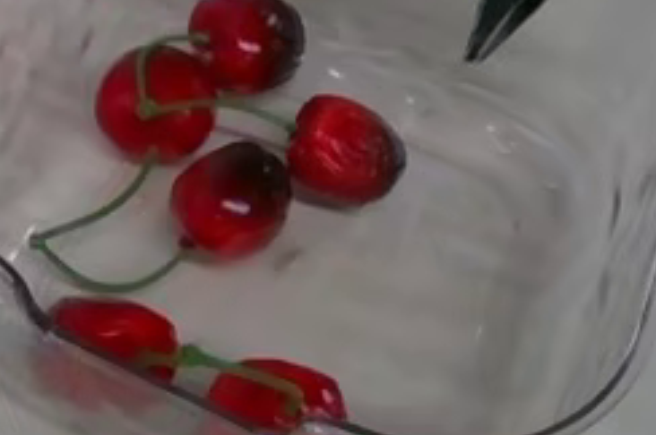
- the glossy red cherry at column 232, row 197 width across: 1.2 in
- depth to the glossy red cherry at column 232, row 197: 9.8 in
